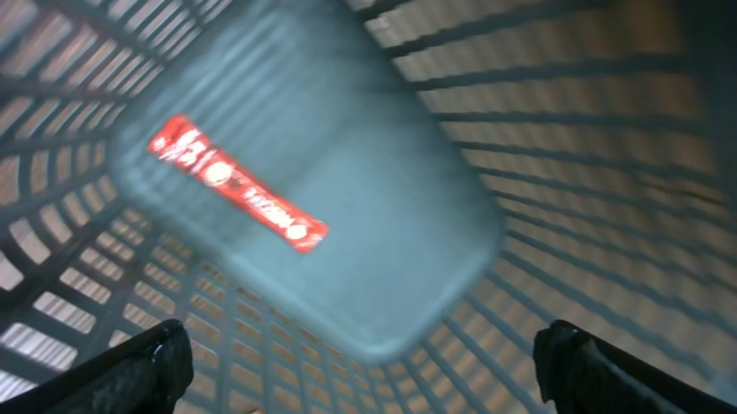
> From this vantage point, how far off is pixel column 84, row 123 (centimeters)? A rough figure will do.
It's roughly 23 centimeters from the lens.
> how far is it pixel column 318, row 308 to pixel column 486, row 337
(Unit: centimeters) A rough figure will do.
That's roughly 17 centimeters.
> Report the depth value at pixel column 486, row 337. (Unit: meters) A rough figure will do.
Roughly 0.37 meters from the viewpoint.
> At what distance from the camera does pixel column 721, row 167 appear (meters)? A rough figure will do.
About 0.17 meters from the camera.
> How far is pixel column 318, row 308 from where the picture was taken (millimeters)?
Its depth is about 365 millimeters.
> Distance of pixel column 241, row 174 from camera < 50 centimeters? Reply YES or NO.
YES.
